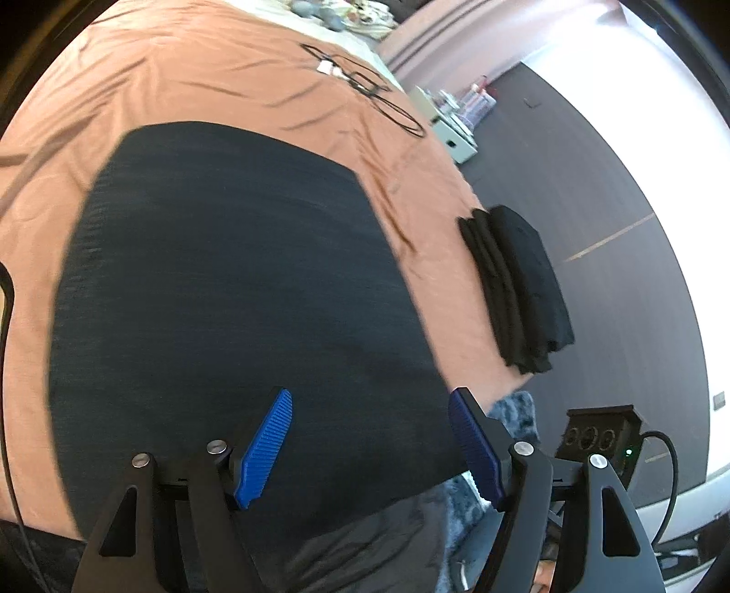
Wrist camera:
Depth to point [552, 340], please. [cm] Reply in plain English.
From the lens, point [552, 340] is about 38.1 cm away.
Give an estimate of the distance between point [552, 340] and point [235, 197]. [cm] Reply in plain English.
A string stretched from point [552, 340] to point [235, 197] would measure 46.1 cm.
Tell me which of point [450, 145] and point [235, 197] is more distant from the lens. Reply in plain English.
Out of point [450, 145] and point [235, 197], the one further from the camera is point [450, 145].
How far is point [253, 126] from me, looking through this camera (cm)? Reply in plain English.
The depth at point [253, 126] is 25.3 cm.
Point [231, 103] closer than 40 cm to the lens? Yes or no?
Yes
